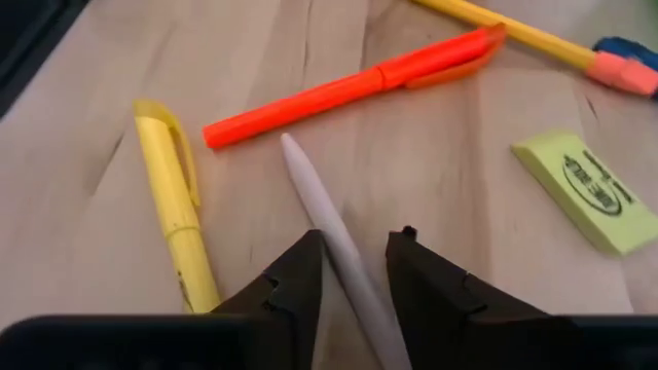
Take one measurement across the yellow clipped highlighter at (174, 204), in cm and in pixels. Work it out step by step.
Real size ≈ 1.4 cm
Edge pixels: (156, 209), (199, 199)
Size in pixels = sqrt((199 - 156)^2 + (209 - 199)^2) = 44 px
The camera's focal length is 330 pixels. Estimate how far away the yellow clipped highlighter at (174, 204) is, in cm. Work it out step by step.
Depth = focal length * real size / size in pixels = 330 * 1.4 / 44 = 10.5 cm
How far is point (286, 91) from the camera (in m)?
0.141
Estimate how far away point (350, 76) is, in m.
0.135
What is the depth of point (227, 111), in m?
0.136
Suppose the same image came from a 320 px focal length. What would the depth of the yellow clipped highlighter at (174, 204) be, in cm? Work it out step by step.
Depth = focal length * real size / size in pixels = 320 * 1.4 / 44 = 10.2 cm
